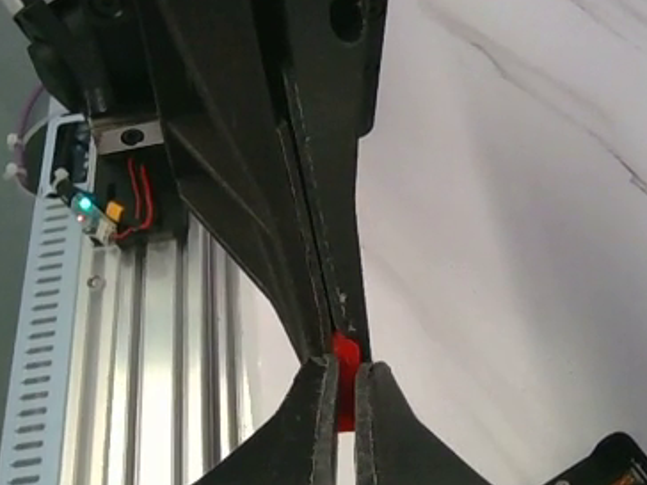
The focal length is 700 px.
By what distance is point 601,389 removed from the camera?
0.390 m

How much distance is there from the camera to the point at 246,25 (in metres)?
0.130

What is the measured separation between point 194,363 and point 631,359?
26.7 centimetres

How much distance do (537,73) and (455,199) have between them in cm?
13.5

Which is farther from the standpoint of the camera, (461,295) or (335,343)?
(461,295)

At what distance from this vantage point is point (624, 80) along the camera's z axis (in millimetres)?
517

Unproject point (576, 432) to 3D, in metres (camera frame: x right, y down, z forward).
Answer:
(0.143, 0.107, 0.380)

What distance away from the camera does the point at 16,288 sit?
500 mm

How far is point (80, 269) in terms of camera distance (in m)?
0.498

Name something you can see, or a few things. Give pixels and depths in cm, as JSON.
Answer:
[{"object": "fuse box", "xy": [608, 478], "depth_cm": 33.8}]

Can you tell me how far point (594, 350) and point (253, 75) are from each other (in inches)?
13.23

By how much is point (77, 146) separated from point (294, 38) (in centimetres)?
46.8

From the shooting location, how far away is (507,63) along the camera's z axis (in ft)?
1.799

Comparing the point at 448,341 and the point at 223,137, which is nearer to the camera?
the point at 223,137

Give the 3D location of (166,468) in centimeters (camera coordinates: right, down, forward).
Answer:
(-9.2, 13.3, 40.6)

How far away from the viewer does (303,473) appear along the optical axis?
0.083 meters

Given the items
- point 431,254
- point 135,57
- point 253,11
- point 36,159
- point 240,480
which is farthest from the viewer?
point 36,159

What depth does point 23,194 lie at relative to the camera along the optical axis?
550 millimetres
